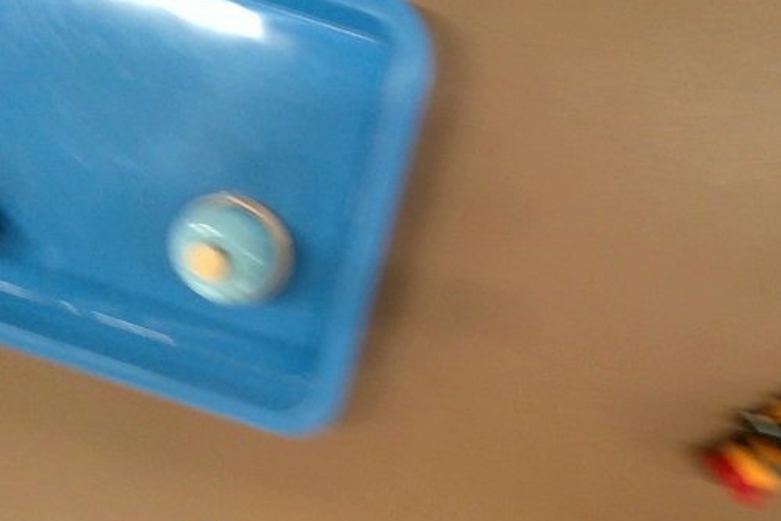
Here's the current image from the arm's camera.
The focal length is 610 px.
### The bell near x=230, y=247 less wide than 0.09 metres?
yes

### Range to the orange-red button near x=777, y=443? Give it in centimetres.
~35.4 centimetres

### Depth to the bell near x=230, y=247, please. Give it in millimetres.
~339 millimetres

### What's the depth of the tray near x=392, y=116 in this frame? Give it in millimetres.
~313 millimetres

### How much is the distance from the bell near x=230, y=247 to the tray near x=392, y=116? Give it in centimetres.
~11.6 centimetres

